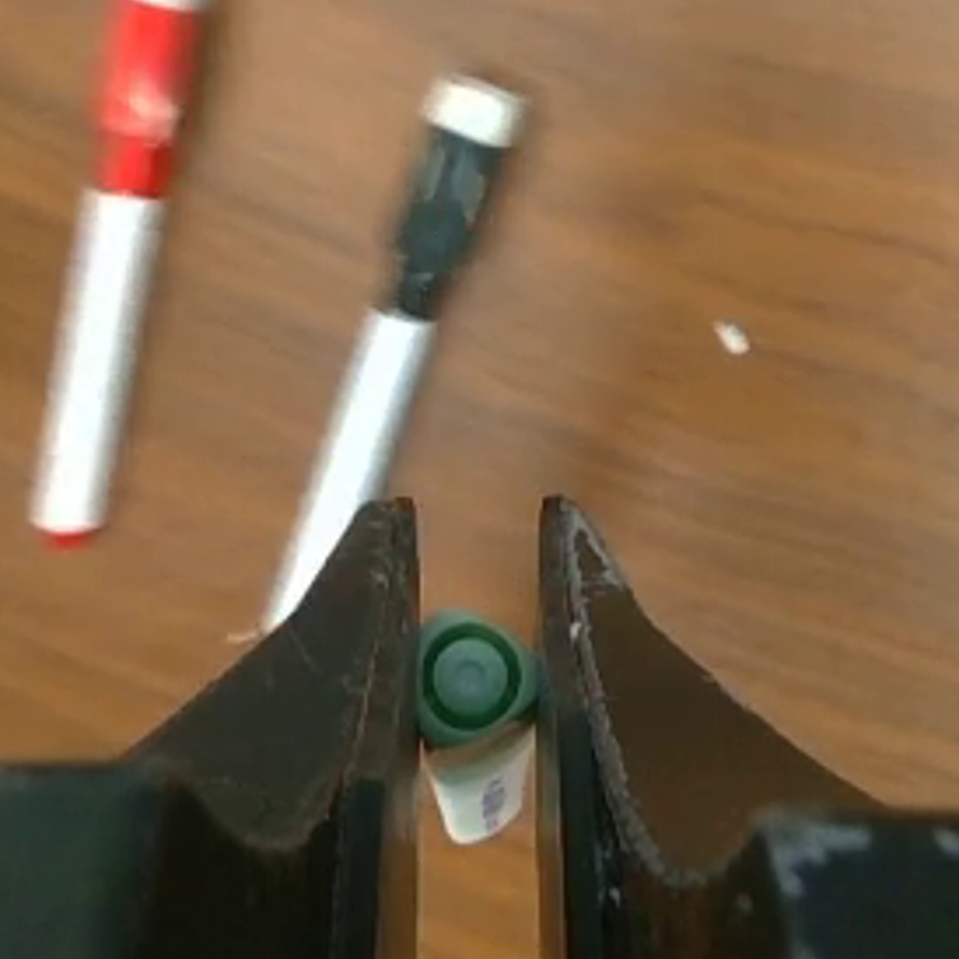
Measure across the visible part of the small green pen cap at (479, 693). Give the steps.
Real span ≈ 1.0 cm
Endpoints: (479, 621), (479, 736)
Apparent span = 736 - 621 = 115 px
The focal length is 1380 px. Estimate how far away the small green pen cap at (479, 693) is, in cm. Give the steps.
Distance = focal length * real span / apparent span = 1380 * 1.0 / 115 = 12.0 cm
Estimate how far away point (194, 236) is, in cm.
24.7
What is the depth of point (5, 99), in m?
0.248
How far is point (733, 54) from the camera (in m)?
0.219
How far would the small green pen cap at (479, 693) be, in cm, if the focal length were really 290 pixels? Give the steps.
Distance = focal length * real span / apparent span = 290 * 1.0 / 115 = 2.5 cm
